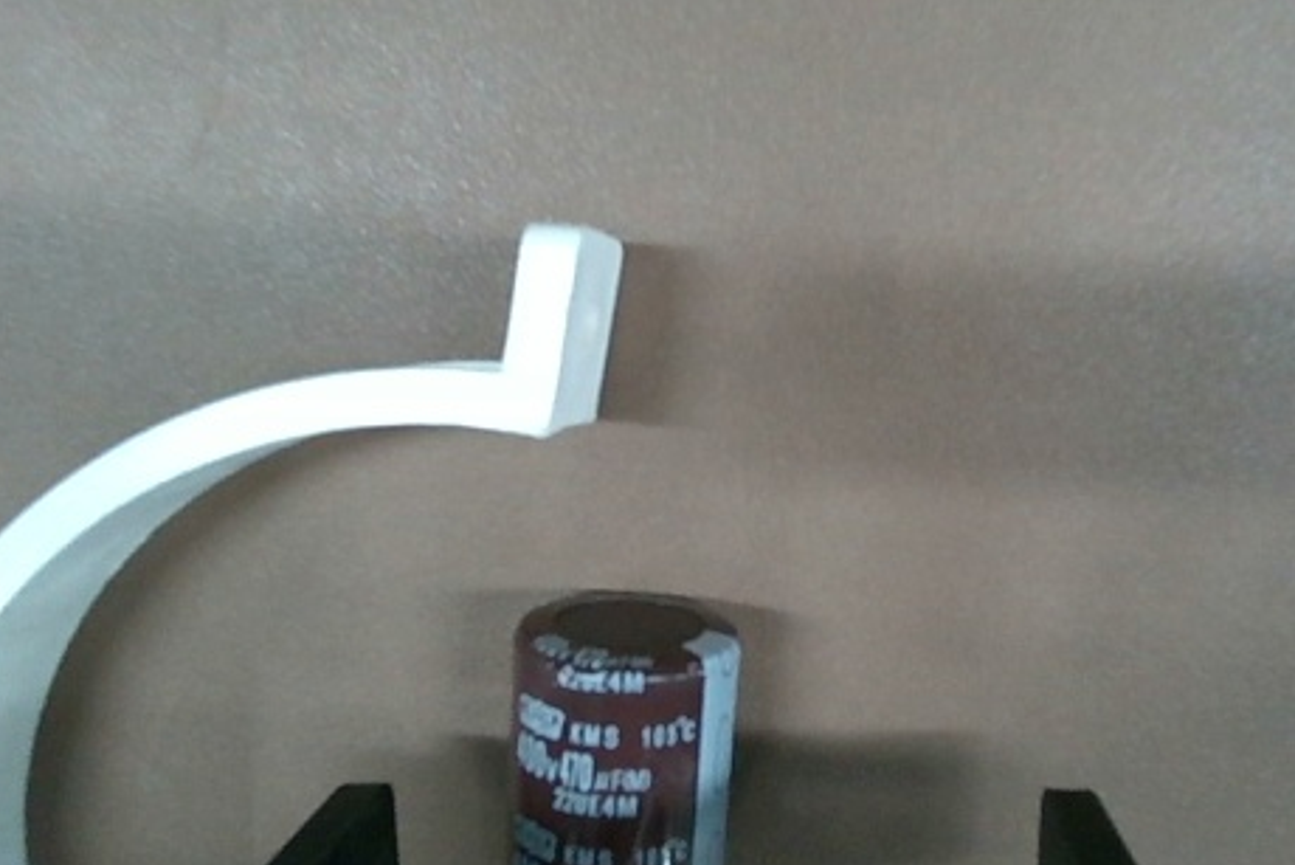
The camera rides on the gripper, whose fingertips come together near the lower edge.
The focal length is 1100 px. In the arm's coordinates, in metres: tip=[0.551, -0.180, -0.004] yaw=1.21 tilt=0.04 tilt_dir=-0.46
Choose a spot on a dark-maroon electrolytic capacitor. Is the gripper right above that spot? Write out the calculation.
Dark-maroon electrolytic capacitor: pixel (617, 795)
Going straight down, the gripper lands at: (717, 850)
Offset right in the image ≈ -0.010 m
Offset up in the image ≈ 0.022 m
Image right, in the arm's axes = (cos(yaw), sin(yaw)) = (cos(1.21), sin(1.21)) = (0.353, 0.936)
Image up, in the arm's axes = (-sin(yaw), cos(yaw)) = (-0.936, 0.353)
Move = offset right * image right + offset up * image up = -0.010 * (0.353, 0.936) + 0.022 * (-0.936, 0.353) = (-0.024, -0.002) m
Goal = tip + move = (0.551, -0.180) + (-0.024, -0.002) = (0.527, -0.182) m
Distance to move = sqrt((-0.024)^2 + (-0.002)^2) = 0.024 m
Lined up (within 0.02 m)? 0.024 >= 0.02, so no
